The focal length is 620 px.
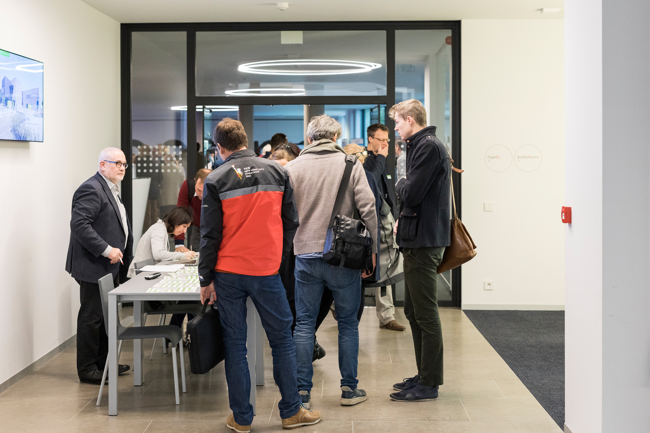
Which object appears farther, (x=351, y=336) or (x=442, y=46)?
(x=442, y=46)

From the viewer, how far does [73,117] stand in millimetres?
5367

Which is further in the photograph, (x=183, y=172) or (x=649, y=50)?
(x=183, y=172)

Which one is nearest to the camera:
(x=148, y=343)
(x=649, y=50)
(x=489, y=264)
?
(x=649, y=50)

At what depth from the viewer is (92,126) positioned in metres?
5.82

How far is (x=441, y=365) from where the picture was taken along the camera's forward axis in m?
3.79

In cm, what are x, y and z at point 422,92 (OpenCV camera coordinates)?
(105, -133, 669)

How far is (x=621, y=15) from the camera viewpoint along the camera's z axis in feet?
8.97

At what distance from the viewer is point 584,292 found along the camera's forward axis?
296 centimetres

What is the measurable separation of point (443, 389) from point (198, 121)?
4.05 meters

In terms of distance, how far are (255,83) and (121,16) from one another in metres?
1.50

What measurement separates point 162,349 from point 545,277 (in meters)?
4.01

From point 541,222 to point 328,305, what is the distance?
135 inches

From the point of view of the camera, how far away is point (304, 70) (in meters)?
6.70

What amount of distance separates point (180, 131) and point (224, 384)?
11.2 ft

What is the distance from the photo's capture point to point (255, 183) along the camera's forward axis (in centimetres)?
311

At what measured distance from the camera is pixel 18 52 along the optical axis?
14.4 ft

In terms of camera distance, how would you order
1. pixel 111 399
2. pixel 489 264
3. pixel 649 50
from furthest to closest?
pixel 489 264 → pixel 111 399 → pixel 649 50

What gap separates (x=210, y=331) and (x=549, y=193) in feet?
14.8

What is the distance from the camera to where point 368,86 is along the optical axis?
6.71m

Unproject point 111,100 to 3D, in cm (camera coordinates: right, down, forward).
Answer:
(-221, -120, 637)

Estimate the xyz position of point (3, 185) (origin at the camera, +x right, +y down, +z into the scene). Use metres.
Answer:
(-2.18, -0.21, 4.15)

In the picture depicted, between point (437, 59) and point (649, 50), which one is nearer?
point (649, 50)
